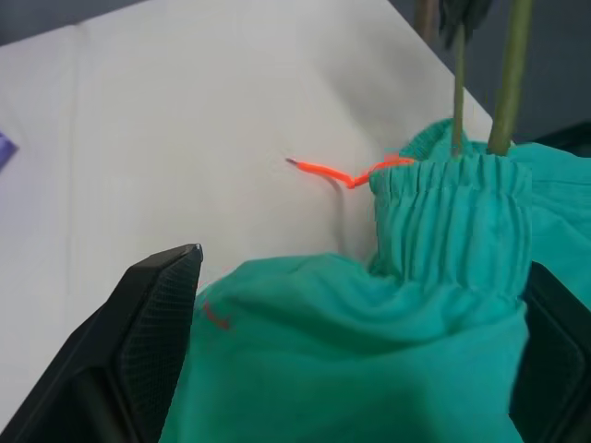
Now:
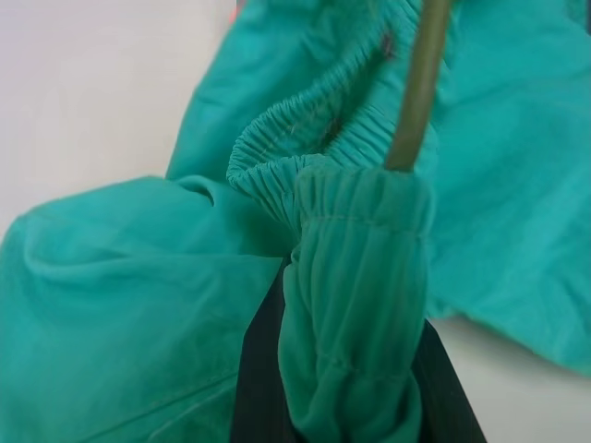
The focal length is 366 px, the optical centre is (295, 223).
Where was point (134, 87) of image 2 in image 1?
[237, 224]
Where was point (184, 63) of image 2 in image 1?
[269, 201]
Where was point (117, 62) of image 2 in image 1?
[221, 205]
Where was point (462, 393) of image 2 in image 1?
on the gripper
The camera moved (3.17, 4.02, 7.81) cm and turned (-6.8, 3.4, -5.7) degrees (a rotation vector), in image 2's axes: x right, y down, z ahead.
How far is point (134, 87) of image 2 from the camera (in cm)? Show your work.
Same point in image 1: (237, 224)
Lens distortion: small
Without the rotation = (237, 224) rotated by (6.8, -3.4, 5.7) degrees = (216, 173)
Parallax in y = 173 − 87 = 86 px
Pixels from centre = 173 − 223 = -50 px
Depth = (focal length × move down − pixels from centre × move ahead) / parallax = (366 × 4.02 − (-50) × 7.81) / 86 = (1471.32 − (-390.5)) / 86 = 1861.82 / 86 = 21.6 cm
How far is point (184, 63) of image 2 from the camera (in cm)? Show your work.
Same point in image 1: (269, 201)
Lens distortion: small
Without the rotation = (269, 201) rotated by (6.8, -3.4, 5.7) degrees = (251, 153)
Parallax in y = 153 − 63 = 90 px
Pixels from centre = 153 − 223 = -70 px
Depth = (focal length × move down − pixels from centre × move ahead) / parallax = (366 × 4.02 − (-70) × 7.81) / 90 = (1471.32 − (-546.7)) / 90 = 2018.02 / 90 = 22.4 cm
